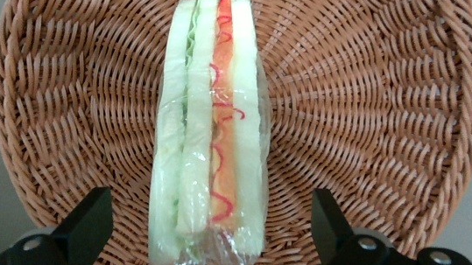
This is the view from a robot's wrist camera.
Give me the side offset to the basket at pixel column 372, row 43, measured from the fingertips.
102 millimetres right
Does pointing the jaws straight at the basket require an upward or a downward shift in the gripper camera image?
up
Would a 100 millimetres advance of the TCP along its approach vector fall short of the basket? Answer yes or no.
no
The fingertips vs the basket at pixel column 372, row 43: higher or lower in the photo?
lower
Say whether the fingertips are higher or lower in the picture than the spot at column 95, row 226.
higher
